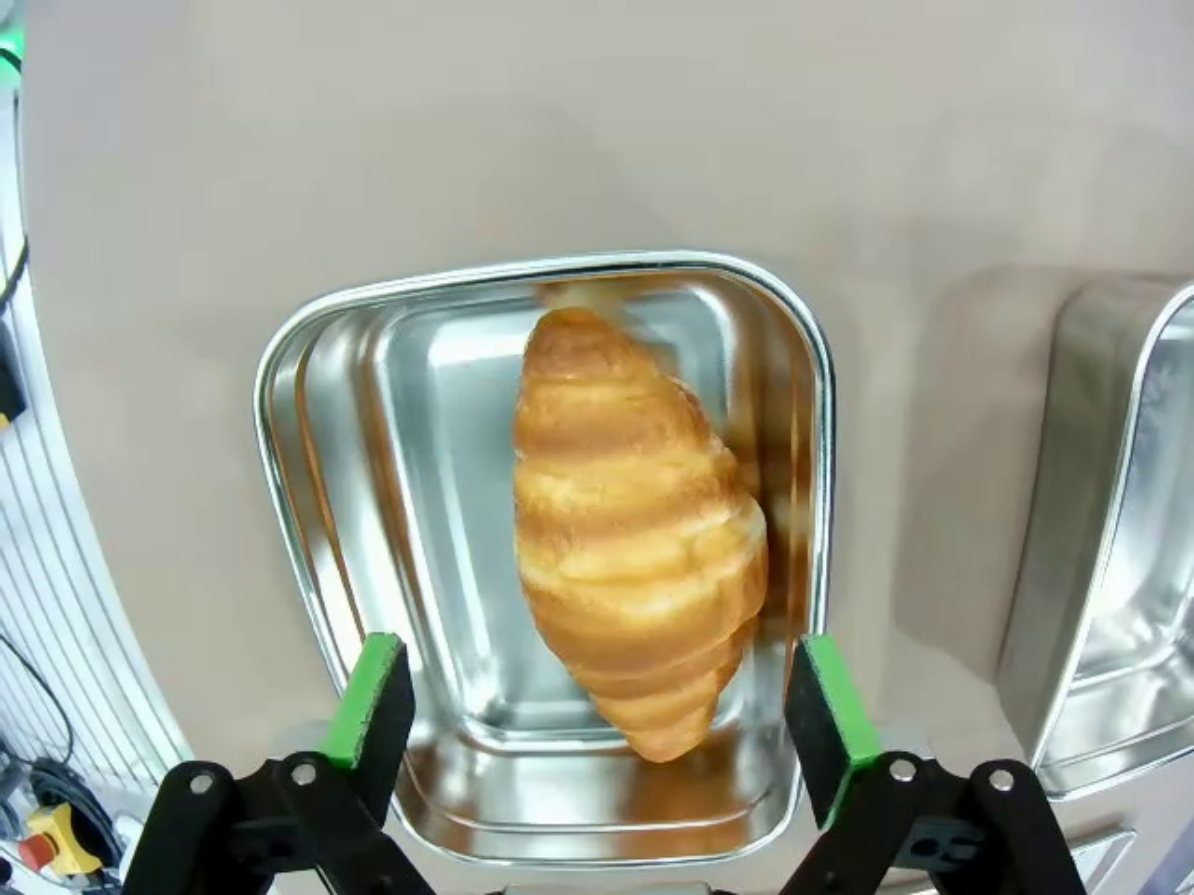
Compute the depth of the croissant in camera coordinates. approx. 16.2 cm
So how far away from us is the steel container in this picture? approx. 17.7 cm
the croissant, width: approx. 6.7 cm
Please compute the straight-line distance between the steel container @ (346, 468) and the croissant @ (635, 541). approx. 8.1 cm
